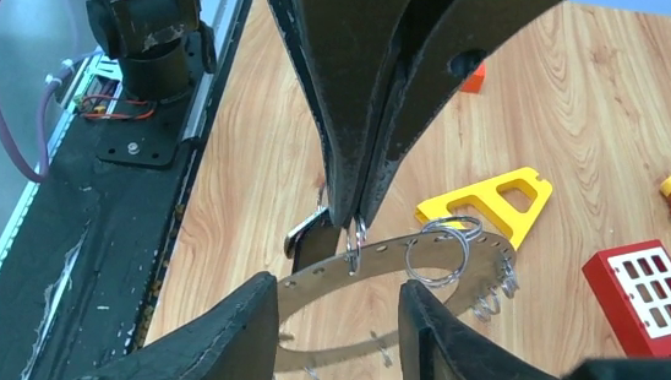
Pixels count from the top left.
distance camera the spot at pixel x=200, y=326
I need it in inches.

~4.1 in.

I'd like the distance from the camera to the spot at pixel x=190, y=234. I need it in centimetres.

~46.0 cm.

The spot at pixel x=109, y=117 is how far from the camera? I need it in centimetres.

~52.3 cm.

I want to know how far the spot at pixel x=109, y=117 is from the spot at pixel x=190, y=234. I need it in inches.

~6.2 in.

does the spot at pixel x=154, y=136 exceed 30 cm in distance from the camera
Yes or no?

Yes.

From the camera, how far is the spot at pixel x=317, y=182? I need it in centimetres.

~50.1 cm.

